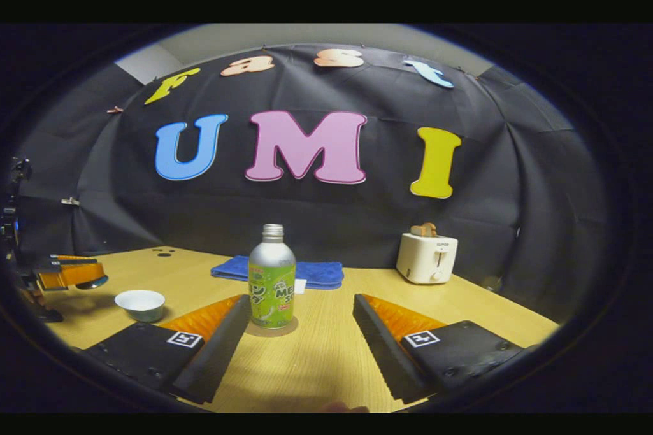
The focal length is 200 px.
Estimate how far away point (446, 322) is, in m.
0.258
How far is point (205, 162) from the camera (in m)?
0.591
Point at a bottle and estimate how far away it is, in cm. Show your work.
Position in the image: (271, 262)
Endpoints: (248, 276), (294, 276)
Size in pixels = 294 - 248 = 46 px
Physical size ≈ 6.0 cm
Distance from the camera = focal length · physical size / size in pixels = 200 · 6.0 / 46 = 26.1 cm
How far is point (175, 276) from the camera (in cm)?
44.0
